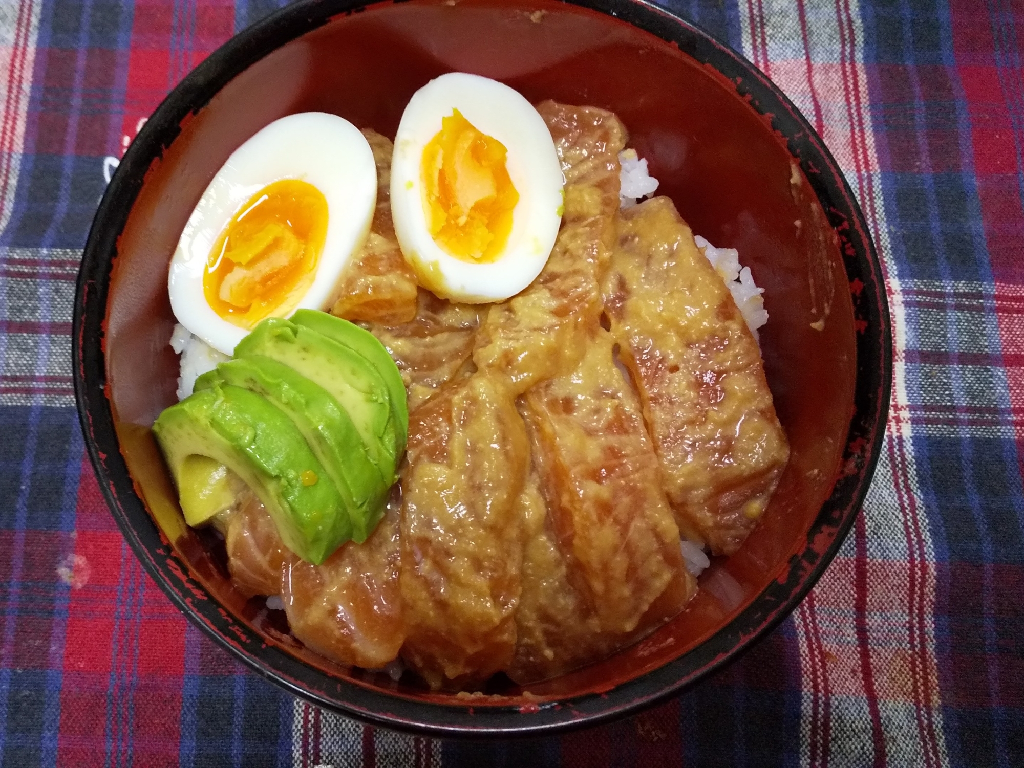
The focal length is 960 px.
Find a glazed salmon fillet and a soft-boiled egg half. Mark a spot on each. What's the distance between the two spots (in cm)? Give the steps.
Glazed salmon fillet: pixel (692, 376), depth ≈ 21.3 cm
Soft-boiled egg half: pixel (274, 228), depth ≈ 21.7 cm
Difference in the image plane ≈ 9.9 cm
Depth difference = 21.7 - 21.3 = 0.4 cm
Total distance = √(difference in the image plane² + depth difference²) = √(9.9² + 0.4²) = 9.9 cm
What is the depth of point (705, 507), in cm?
20.9
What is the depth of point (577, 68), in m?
0.23
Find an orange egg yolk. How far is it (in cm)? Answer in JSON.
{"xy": [467, 192], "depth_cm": 21.7}
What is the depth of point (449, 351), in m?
0.22
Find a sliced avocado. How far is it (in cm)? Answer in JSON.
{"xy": [259, 463], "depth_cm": 18.0}
